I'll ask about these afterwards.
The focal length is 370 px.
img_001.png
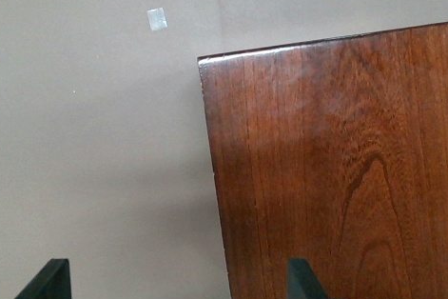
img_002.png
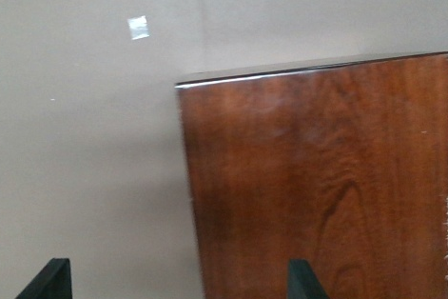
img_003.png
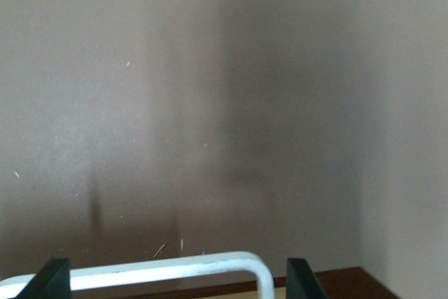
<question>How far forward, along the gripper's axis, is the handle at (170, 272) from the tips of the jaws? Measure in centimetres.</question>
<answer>4.7 cm.</answer>
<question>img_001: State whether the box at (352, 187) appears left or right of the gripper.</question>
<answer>Right.</answer>
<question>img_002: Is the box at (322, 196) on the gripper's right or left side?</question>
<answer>Right.</answer>
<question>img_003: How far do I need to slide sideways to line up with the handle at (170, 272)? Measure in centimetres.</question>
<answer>0.8 cm left.</answer>
